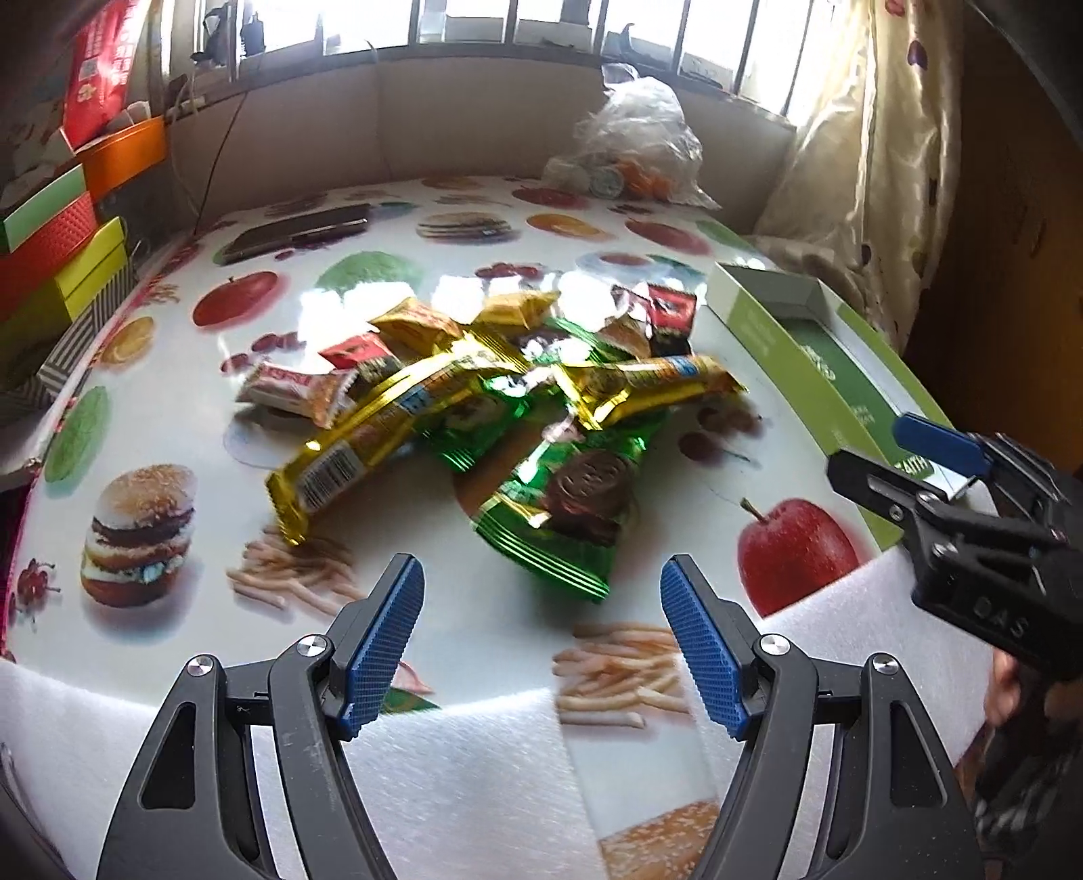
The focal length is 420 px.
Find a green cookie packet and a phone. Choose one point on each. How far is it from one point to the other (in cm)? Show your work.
Green cookie packet: at (558, 514), depth ≈ 15.6 cm
Phone: at (329, 224), depth ≈ 34.1 cm
Difference in the image plane ≈ 34.1 cm
Depth difference = 34.1 - 15.6 = 18.5 cm
Straight-line distance = sqrt(difference in the image plane^2 + depth difference^2) = sqrt(34.1^2 + 18.5^2) = 38.8 cm
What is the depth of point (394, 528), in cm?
16.3
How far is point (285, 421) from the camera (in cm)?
19.0
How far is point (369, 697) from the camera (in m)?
0.071
